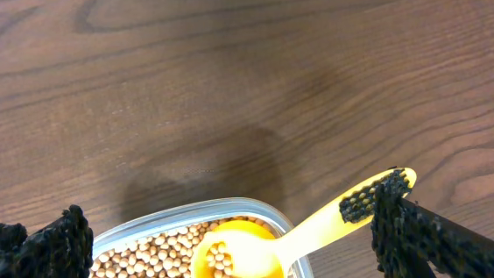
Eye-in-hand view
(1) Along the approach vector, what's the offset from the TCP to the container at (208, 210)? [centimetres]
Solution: around 7.3 centimetres
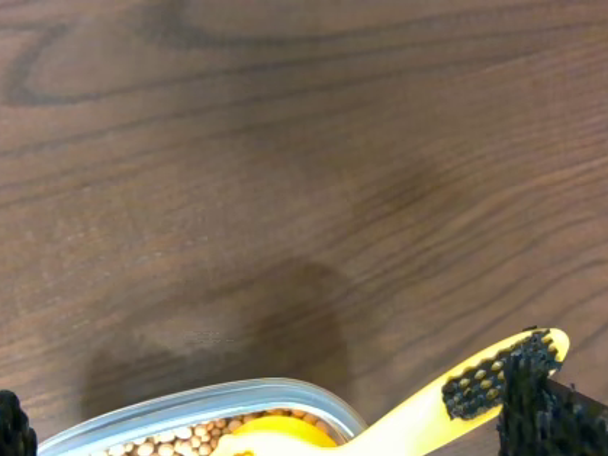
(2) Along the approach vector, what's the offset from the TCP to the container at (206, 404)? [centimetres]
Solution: around 7.3 centimetres
